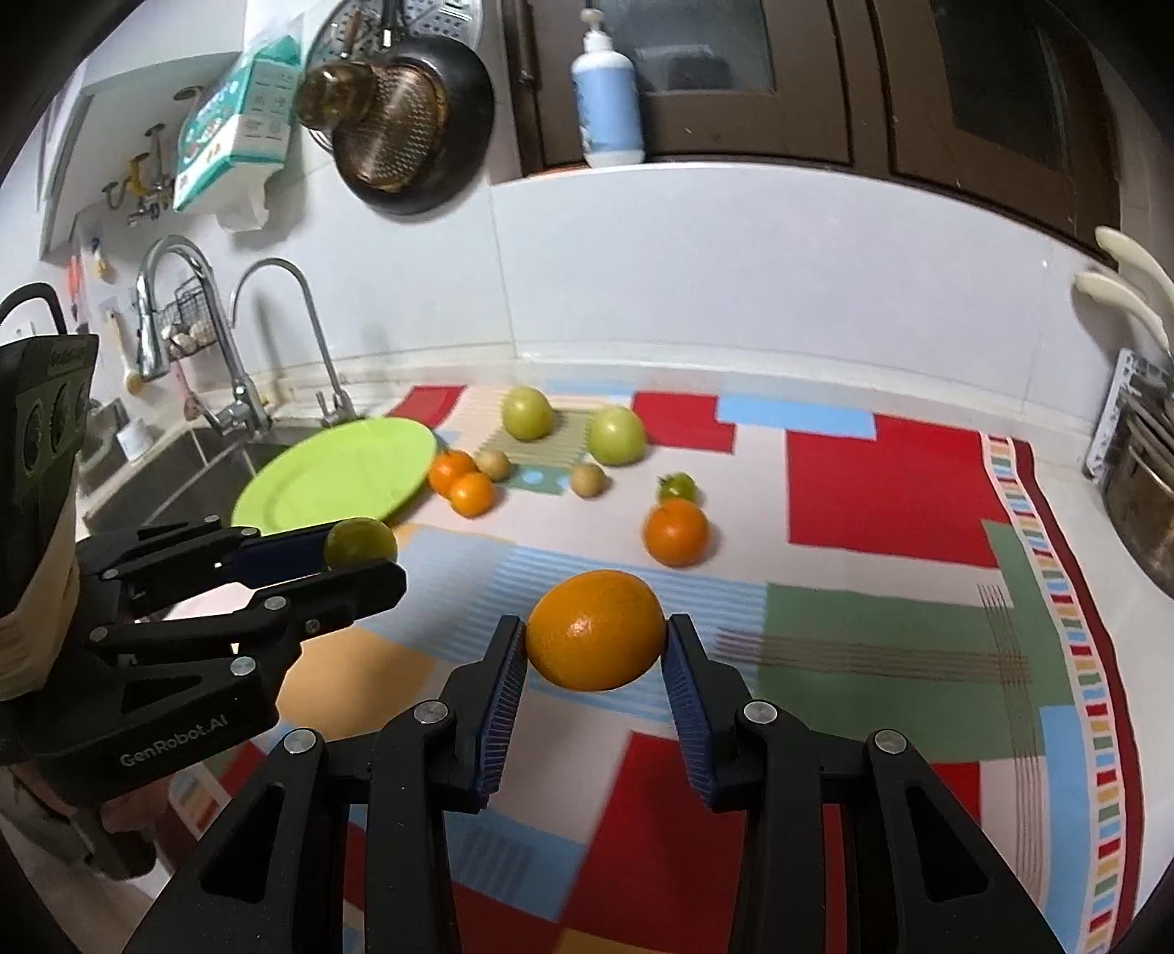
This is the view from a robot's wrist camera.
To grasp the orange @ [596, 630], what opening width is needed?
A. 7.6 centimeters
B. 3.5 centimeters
B
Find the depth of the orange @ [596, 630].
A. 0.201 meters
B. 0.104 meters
B
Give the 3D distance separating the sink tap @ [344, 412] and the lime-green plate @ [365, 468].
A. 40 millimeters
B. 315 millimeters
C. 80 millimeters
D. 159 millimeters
D
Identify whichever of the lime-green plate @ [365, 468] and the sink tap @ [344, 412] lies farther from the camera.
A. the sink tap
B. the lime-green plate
A
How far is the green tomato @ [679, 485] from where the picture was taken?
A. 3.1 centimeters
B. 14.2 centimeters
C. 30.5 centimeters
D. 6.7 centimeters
C
